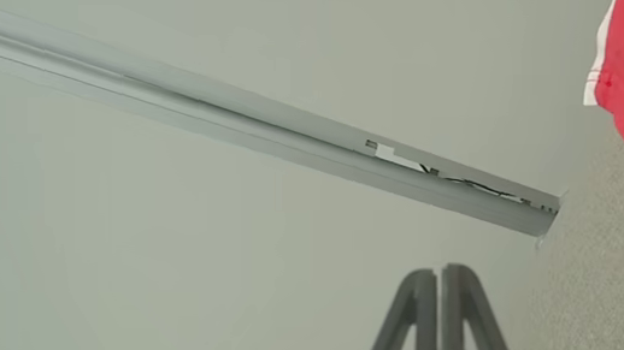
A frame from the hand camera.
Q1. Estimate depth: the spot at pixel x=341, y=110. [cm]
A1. 73.6 cm.

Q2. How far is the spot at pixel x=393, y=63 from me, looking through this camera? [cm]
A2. I'd estimate 70.5 cm.

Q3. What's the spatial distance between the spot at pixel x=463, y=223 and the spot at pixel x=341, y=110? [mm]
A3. 219 mm

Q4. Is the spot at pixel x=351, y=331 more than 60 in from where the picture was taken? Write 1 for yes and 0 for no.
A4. 0

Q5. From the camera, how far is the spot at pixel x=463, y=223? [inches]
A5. Roughly 30.4 in.

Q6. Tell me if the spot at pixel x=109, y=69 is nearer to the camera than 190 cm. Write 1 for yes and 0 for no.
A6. 1

